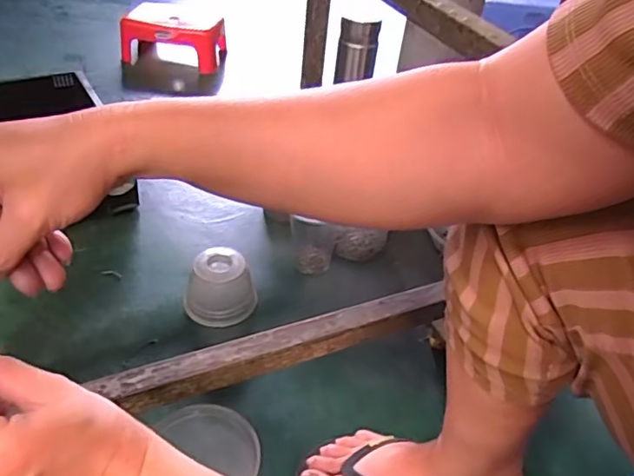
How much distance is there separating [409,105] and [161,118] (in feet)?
0.425

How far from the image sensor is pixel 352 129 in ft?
0.939

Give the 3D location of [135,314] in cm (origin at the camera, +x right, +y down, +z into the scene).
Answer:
(-25.4, 10.7, 76.4)

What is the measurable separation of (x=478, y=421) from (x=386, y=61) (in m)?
0.866

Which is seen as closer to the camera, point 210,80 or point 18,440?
point 18,440

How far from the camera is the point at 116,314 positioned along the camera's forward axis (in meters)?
0.763

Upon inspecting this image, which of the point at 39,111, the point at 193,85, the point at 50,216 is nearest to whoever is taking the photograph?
the point at 50,216

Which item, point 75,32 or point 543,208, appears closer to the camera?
point 543,208

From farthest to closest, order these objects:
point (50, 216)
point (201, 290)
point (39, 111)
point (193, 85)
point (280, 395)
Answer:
1. point (193, 85)
2. point (39, 111)
3. point (201, 290)
4. point (280, 395)
5. point (50, 216)

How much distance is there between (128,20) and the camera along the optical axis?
1.331 m

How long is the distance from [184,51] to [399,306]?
103.2 cm

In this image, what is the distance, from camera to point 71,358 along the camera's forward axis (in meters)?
0.690

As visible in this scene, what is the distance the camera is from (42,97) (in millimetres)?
1059

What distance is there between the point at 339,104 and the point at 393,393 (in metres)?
0.509

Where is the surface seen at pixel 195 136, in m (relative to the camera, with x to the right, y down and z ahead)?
(-0.063, -0.053, 0.285)

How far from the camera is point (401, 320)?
0.585 m

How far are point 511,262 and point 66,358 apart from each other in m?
0.577

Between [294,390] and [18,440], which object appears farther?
[294,390]

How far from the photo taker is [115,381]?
0.490 metres

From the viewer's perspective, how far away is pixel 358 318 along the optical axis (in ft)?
1.879

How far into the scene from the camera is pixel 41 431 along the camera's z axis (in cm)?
25.4

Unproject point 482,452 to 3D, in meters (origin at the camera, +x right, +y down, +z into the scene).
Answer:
(0.146, 0.189, 0.482)

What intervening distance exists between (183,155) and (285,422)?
1.471 ft
